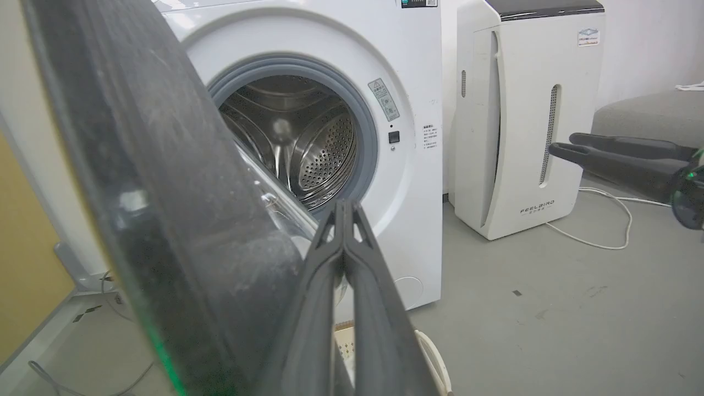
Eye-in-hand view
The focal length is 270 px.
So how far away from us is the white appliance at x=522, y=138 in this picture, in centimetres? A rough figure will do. 77
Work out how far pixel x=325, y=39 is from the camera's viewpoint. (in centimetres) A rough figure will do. 43
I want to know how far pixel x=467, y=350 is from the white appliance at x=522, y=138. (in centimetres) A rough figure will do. 60
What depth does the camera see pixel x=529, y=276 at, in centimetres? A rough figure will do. 77
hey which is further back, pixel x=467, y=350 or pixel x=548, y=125 pixel x=548, y=125
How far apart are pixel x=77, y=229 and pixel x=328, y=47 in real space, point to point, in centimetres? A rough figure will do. 108
